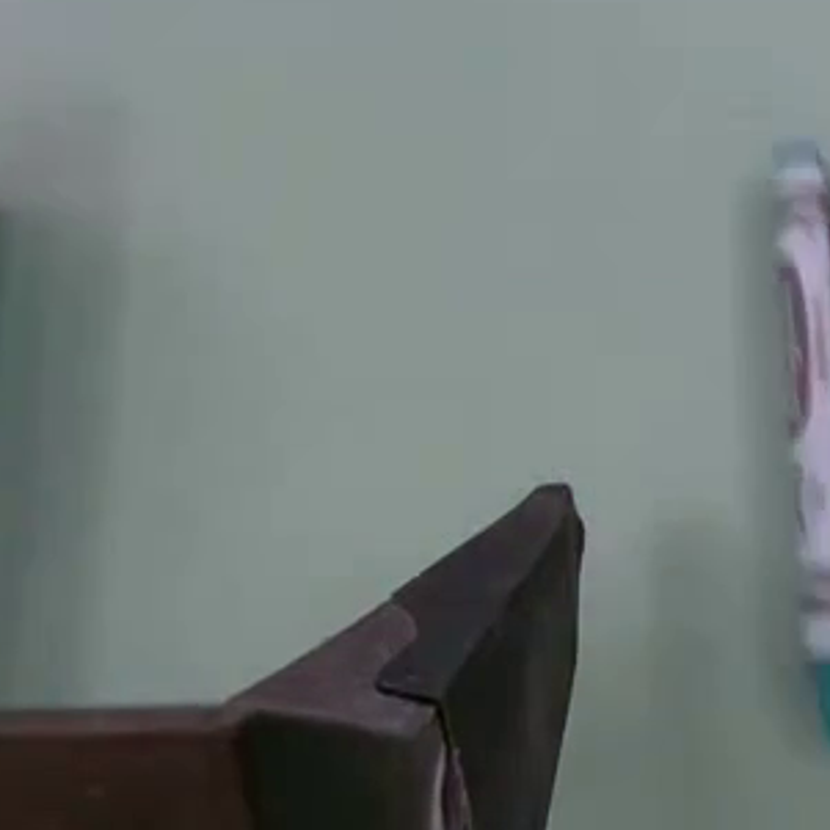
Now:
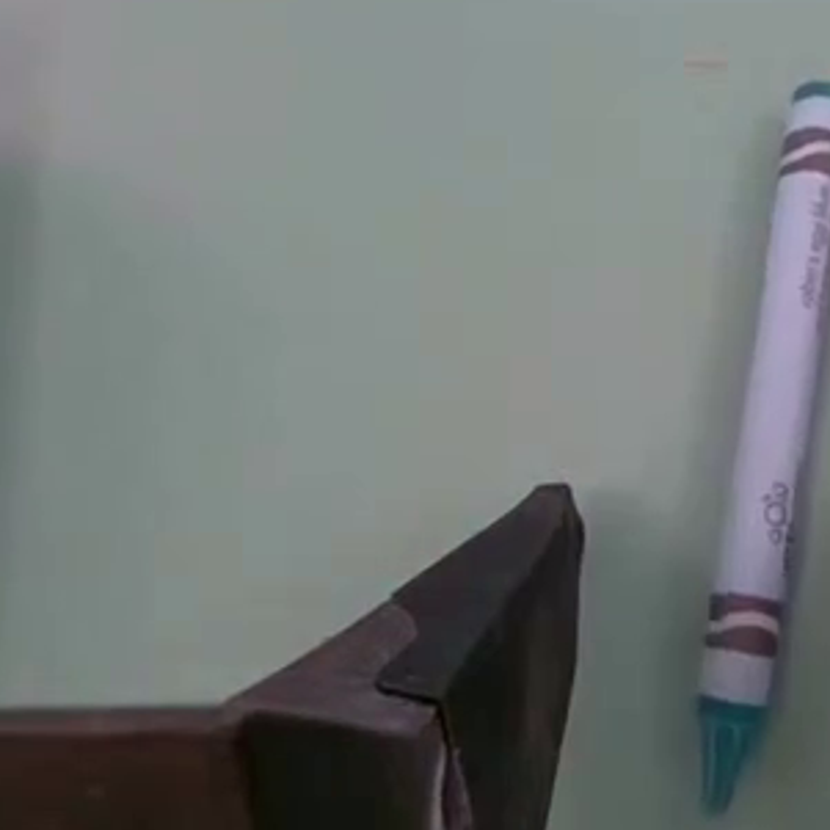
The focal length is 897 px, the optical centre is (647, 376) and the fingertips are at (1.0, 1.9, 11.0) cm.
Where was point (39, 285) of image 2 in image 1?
[119, 337]
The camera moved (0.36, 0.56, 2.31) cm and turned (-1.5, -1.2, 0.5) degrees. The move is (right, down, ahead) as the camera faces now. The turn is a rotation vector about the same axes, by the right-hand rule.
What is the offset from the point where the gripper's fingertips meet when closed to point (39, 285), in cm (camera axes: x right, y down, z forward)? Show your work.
Match in image 1: (119, 337)
Lens distortion: small
With the camera's turn undone = (119, 337) rotated by (1.5, 1.2, -0.5) degrees = (143, 319)
Parallax in x = 143 - 39 = 104 px
Pixels from centre = 143 - 647 = -504 px
Depth = (focal length · move right - pixels from centre · move ahead) / parallax = (897 · 0.36 - (-504) · 2.31) / 104 = (322.92 - (-1164.24)) / 104 = 1487.16 / 104 = 14.3 cm
Right of the camera = (x - centre x) · depth / focal length = (39 - 647) · 14.3 / 897 = -9.7 cm
Down from the camera = (y - centre y) · depth / focal length = (285 - 376) · 14.3 / 897 = -1.5 cm
Offset = (right, down, depth) - fingertips = (-9.7, -1.5, 14.3) - (1.0, 1.9, 11.0) = (-10.7, -3.4, 3.3) cm
Is that point where the fingertips would close? no
